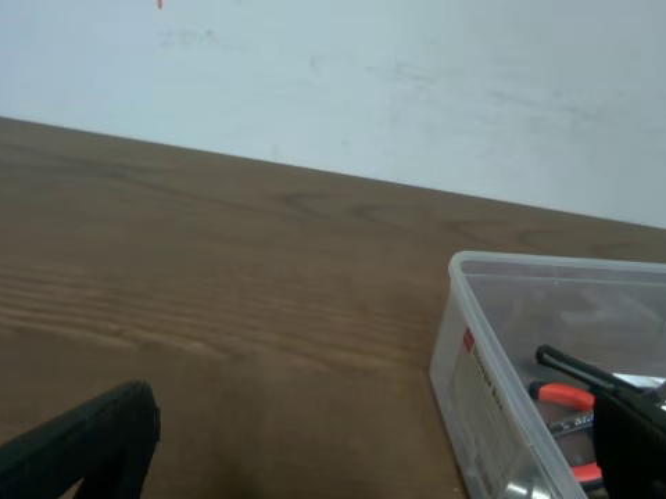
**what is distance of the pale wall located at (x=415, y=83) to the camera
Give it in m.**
~0.529 m

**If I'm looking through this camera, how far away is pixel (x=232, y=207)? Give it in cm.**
~48.8 cm

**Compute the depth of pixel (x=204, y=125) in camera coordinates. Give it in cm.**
~57.8 cm

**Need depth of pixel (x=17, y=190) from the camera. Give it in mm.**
~456 mm

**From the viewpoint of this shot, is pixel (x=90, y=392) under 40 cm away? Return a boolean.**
True

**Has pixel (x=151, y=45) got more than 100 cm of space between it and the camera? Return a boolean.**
False

